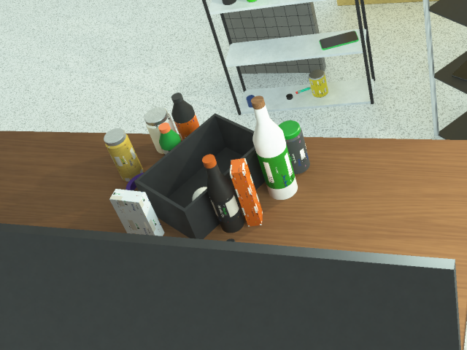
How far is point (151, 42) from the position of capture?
4063 mm

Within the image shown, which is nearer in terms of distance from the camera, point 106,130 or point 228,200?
point 228,200

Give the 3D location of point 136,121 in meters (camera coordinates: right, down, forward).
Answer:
(-0.475, -0.261, 3.579)

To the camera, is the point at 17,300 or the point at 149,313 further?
the point at 17,300

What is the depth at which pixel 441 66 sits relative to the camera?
330.2 cm

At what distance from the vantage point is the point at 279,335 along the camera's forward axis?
4.640ft

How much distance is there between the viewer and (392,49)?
137.08 inches

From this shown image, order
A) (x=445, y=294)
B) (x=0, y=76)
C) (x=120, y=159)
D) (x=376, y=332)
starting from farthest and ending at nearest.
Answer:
(x=0, y=76), (x=120, y=159), (x=376, y=332), (x=445, y=294)

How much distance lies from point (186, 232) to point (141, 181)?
180 millimetres

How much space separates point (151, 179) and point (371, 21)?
7.016 ft

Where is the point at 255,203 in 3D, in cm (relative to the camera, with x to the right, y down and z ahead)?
(5.4, 6.8, 178.8)

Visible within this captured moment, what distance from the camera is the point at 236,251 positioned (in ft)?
4.113

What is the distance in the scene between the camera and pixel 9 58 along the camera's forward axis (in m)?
4.330

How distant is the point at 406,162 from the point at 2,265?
1.002m

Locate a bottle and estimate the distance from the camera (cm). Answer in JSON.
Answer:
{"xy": [273, 154], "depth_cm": 176.6}

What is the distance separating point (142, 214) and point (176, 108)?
35.5cm

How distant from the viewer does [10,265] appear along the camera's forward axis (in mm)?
1532

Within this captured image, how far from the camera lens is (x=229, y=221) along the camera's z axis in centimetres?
180.6

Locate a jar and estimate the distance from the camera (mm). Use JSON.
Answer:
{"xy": [295, 146], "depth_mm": 1854}
